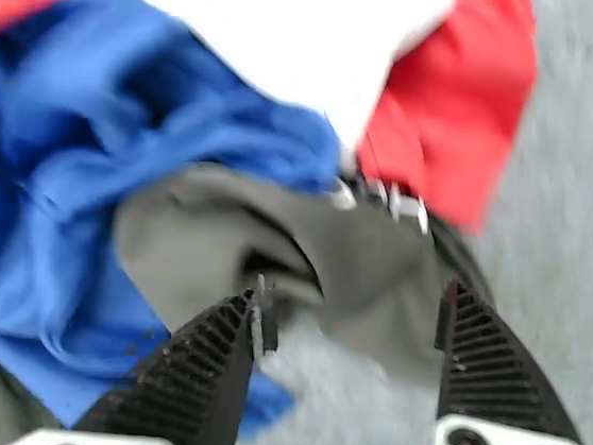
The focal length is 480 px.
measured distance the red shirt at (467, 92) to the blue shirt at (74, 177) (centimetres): 17.4
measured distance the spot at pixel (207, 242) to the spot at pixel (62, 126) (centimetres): 7.3
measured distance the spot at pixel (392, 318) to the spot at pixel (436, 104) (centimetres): 10.1
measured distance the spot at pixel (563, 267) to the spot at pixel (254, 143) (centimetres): 16.9
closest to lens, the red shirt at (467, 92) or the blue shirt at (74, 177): blue shirt
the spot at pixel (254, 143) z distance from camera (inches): 7.6
